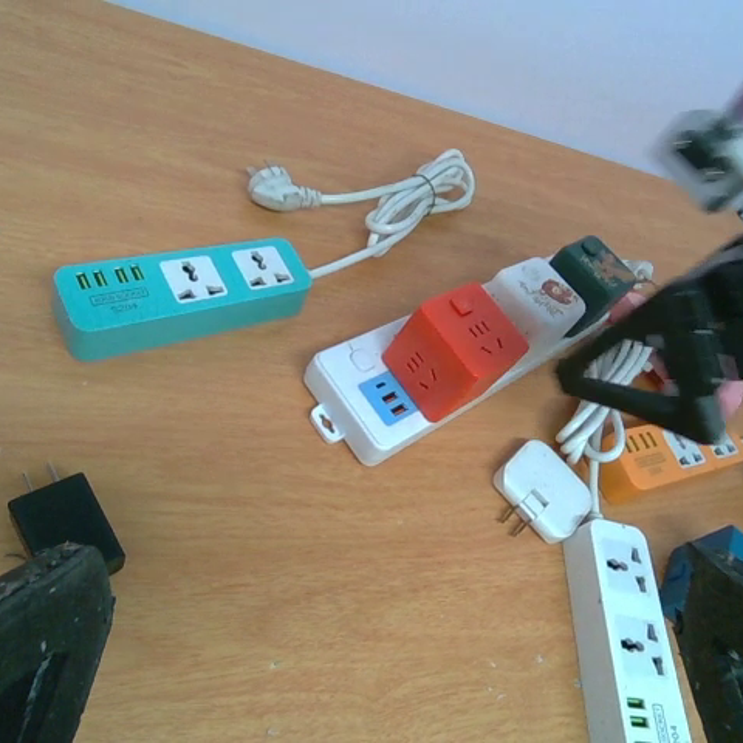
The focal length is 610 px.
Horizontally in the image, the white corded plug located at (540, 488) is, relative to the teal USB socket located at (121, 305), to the right.
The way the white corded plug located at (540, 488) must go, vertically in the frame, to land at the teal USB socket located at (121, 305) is up.
